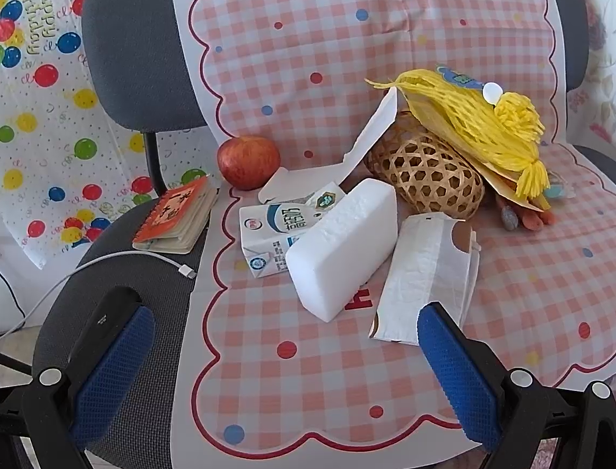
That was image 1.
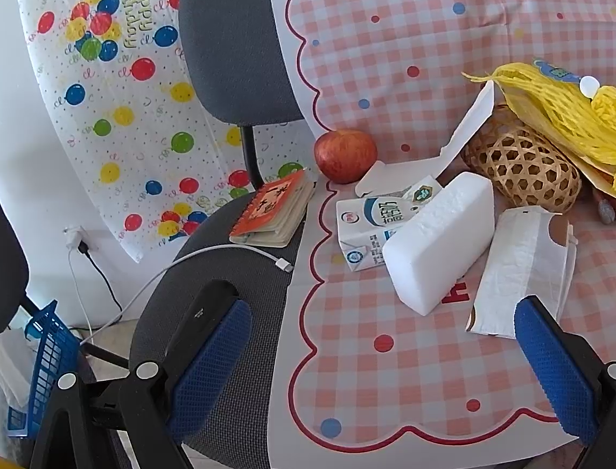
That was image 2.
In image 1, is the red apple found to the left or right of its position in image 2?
left

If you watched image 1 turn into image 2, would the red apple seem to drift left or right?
right

